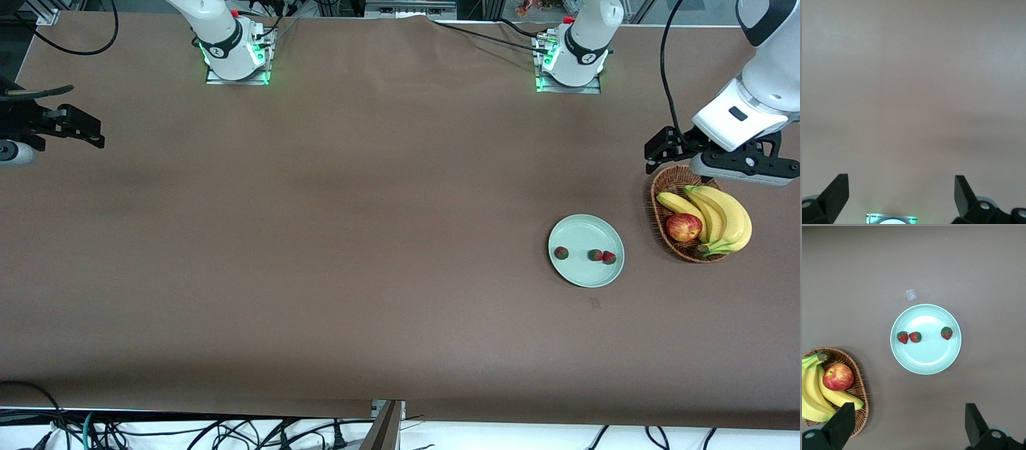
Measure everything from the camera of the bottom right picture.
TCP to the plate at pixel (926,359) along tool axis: 37.4 cm
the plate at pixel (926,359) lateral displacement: 2.0 cm to the right
